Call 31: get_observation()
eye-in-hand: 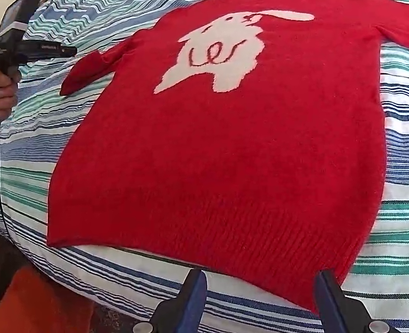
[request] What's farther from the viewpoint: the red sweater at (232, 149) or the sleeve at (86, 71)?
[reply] sleeve
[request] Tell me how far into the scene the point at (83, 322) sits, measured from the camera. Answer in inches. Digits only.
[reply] 14.3
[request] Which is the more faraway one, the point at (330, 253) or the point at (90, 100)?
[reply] point at (90, 100)
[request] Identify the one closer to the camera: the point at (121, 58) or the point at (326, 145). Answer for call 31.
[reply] point at (326, 145)
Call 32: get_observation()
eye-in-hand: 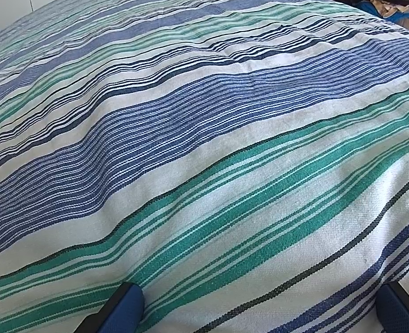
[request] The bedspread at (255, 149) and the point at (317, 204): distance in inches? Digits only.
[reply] 1.5
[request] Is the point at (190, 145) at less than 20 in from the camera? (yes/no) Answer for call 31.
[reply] Yes
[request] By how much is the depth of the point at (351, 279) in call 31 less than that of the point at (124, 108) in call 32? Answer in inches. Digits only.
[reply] 1.5
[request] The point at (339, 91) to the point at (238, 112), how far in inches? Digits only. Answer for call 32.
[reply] 2.7
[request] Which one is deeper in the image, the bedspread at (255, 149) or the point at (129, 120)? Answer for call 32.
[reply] point at (129, 120)
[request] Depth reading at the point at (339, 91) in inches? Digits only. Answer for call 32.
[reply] 6.0
